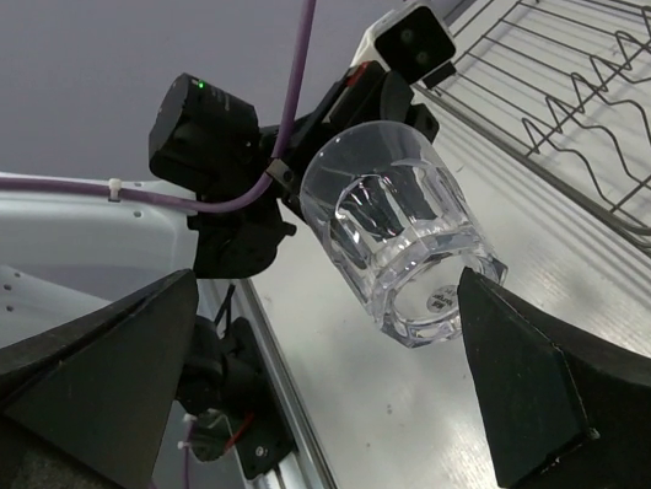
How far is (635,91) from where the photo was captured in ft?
1.55

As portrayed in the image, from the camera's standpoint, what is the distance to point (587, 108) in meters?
0.50

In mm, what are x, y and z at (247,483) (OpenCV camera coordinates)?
(-86, 264, 547)

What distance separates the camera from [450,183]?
0.580 feet

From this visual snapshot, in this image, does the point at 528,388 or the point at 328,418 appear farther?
the point at 328,418

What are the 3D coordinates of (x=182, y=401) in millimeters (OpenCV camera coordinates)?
(-148, 161, 509)

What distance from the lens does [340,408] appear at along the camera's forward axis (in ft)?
1.71

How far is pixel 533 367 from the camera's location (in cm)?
8.9

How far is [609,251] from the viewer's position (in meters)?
0.42

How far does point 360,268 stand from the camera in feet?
0.54

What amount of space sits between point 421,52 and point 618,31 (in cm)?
36.0

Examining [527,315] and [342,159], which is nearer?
[527,315]

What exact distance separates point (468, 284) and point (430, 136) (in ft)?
0.58

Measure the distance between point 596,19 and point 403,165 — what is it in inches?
20.58

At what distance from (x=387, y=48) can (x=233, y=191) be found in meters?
0.14

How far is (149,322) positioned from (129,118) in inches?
23.77

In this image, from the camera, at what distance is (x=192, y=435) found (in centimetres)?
58.1

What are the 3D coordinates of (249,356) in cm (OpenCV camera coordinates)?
(-9.4, 14.0, 61.4)

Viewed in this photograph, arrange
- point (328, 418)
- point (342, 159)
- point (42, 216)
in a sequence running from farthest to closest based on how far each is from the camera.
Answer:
point (328, 418) → point (42, 216) → point (342, 159)

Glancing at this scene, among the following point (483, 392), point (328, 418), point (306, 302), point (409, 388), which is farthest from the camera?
point (306, 302)

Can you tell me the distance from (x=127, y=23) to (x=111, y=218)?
357 millimetres

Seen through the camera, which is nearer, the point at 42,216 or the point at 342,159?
the point at 342,159

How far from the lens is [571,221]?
456mm
